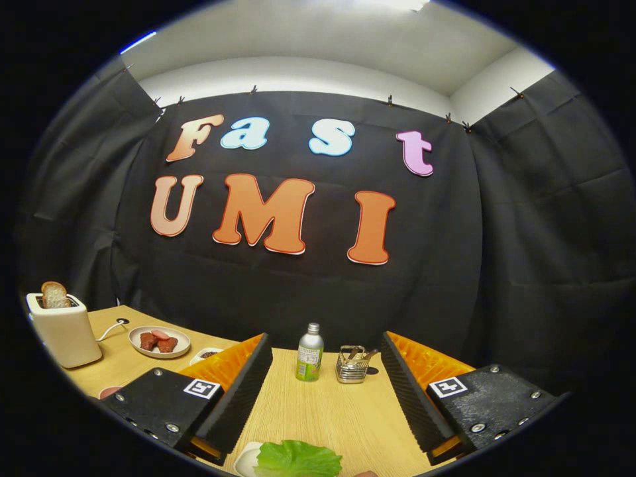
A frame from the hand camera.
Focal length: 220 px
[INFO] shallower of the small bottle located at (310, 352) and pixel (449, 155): The small bottle located at (310, 352).
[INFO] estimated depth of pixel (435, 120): 93.3 centimetres.
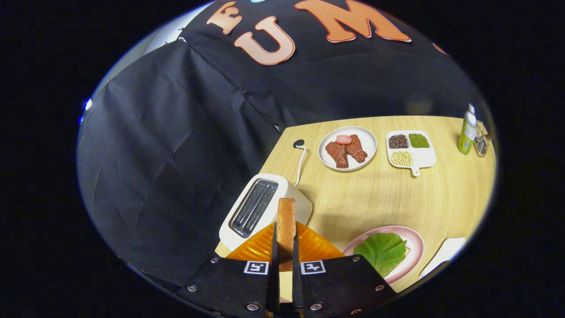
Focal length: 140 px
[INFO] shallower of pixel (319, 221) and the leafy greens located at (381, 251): The leafy greens located at (381, 251).
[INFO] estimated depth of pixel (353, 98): 57.6 centimetres.
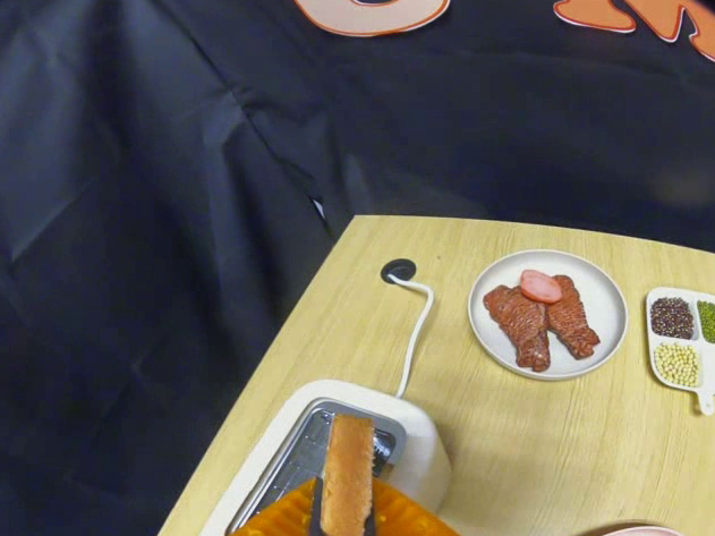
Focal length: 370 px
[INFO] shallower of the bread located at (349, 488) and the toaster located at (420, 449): The bread.
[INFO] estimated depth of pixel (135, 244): 71.3 centimetres.
